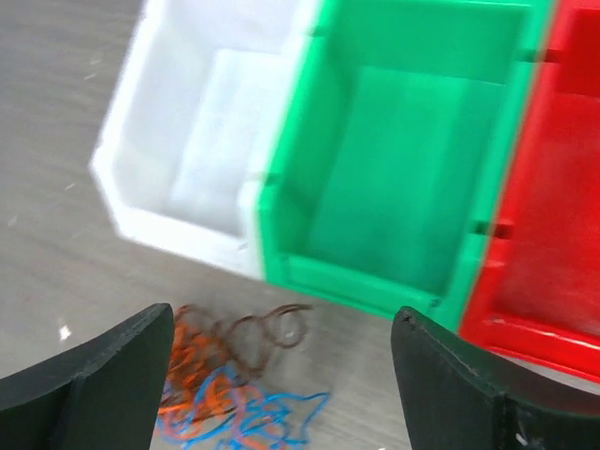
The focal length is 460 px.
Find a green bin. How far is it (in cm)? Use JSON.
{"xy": [392, 159], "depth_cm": 31.5}
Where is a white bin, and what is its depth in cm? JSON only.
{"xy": [195, 119], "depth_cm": 36.9}
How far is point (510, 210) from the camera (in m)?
0.215
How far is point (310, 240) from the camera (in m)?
0.324
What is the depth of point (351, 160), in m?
0.324
